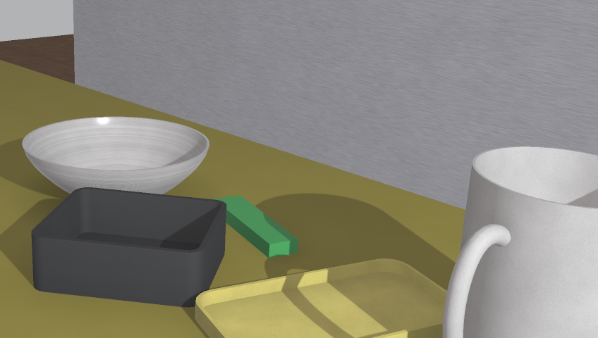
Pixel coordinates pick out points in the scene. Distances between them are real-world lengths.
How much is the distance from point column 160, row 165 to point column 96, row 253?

21.7 cm

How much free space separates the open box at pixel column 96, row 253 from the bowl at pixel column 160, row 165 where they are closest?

1.2 cm

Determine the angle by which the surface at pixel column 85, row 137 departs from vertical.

38°

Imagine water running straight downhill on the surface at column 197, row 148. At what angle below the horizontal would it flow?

58°

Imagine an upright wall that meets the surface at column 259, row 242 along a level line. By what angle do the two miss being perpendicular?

89°

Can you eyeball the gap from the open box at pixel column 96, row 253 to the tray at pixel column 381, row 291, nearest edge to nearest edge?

0.4 cm

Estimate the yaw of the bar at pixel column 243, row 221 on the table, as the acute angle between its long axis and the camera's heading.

32°

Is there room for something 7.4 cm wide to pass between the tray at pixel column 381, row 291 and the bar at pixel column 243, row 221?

No

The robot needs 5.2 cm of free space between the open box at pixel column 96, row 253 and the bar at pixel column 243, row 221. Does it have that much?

No

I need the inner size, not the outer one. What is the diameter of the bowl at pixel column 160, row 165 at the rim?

14.4 cm

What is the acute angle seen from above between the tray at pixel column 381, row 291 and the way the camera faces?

60°

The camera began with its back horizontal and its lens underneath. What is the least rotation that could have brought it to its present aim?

71°

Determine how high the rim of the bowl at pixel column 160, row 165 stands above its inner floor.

4.5 cm

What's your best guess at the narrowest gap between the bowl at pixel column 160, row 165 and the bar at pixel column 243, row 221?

2.7 cm

